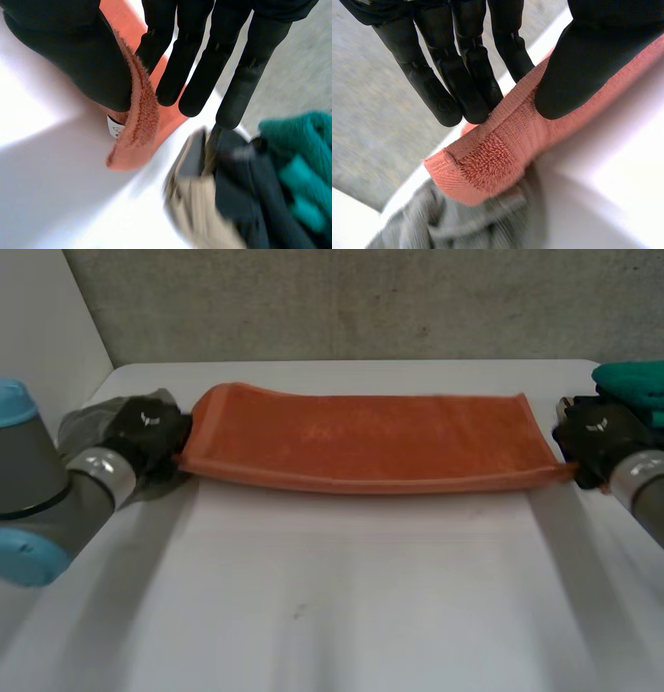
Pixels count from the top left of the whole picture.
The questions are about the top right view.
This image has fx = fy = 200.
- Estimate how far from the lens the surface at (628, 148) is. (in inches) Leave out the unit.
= 7.2
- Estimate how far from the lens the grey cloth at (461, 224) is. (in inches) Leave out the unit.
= 6.9
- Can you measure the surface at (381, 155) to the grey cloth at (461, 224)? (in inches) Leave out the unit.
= 18.3
